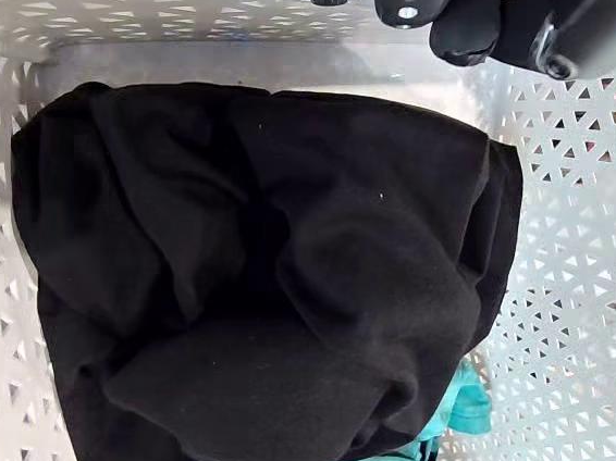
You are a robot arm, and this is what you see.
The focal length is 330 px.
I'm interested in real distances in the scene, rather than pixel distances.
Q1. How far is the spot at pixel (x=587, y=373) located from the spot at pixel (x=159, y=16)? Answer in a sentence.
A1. As the crow flies, the spot at pixel (x=587, y=373) to the spot at pixel (x=159, y=16) is 0.241 m.

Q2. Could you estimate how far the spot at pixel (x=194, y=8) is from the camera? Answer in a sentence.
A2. The spot at pixel (x=194, y=8) lies at roughly 0.097 m from the camera.

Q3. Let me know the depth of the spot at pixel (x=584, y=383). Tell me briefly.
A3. The depth of the spot at pixel (x=584, y=383) is 0.160 m.

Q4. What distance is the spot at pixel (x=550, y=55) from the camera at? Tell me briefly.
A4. The depth of the spot at pixel (x=550, y=55) is 0.048 m.

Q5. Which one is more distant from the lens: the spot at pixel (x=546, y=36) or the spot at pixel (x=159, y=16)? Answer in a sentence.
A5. Of the two, the spot at pixel (x=546, y=36) and the spot at pixel (x=159, y=16), the farther is the spot at pixel (x=159, y=16).

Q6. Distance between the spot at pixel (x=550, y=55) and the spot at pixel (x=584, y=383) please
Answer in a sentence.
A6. distance from the spot at pixel (x=550, y=55) to the spot at pixel (x=584, y=383) is roughly 0.186 m

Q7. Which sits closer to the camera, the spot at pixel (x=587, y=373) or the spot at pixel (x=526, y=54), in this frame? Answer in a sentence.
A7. Between the spot at pixel (x=587, y=373) and the spot at pixel (x=526, y=54), the one that comes first in depth is the spot at pixel (x=526, y=54).

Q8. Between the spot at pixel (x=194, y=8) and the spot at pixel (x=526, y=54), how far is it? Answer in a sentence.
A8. The distance from the spot at pixel (x=526, y=54) to the spot at pixel (x=194, y=8) is 0.088 m.

